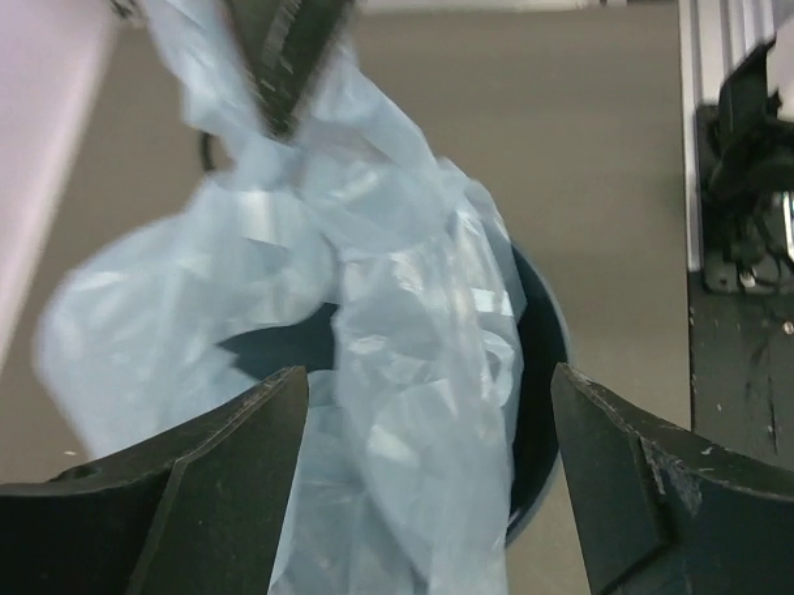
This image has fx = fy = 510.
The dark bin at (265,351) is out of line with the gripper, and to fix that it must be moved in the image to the right.
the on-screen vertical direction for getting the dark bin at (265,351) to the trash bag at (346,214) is up
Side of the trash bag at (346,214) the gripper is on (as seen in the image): right
